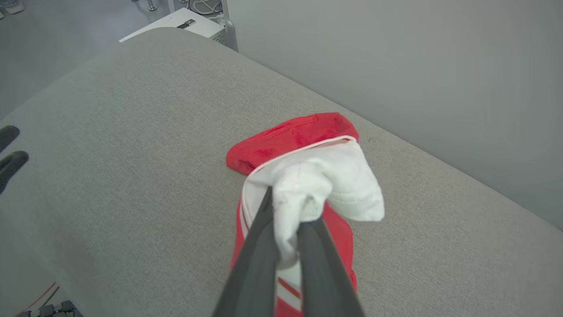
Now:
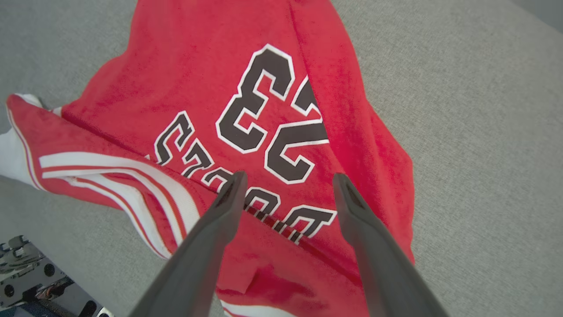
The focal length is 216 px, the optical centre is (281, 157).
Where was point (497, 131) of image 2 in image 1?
[424, 236]
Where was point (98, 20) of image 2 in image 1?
[187, 155]
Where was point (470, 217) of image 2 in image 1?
[416, 292]
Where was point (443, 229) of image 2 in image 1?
[400, 301]
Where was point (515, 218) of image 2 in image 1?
[445, 294]
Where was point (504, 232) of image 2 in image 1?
[439, 304]
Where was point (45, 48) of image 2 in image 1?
[146, 166]
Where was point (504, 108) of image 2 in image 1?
[426, 222]
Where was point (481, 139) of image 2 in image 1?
[415, 241]
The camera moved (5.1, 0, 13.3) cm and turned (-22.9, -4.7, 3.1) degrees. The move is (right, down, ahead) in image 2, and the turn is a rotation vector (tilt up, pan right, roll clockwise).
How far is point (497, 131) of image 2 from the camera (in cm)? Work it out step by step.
Match in image 1: (424, 236)
Lens distortion: too large to triangulate
Depth by eye ~ 18.1 cm
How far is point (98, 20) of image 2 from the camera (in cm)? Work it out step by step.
Match in image 1: (187, 155)
Lens distortion: too large to triangulate
Depth by eye ~ 20.3 cm
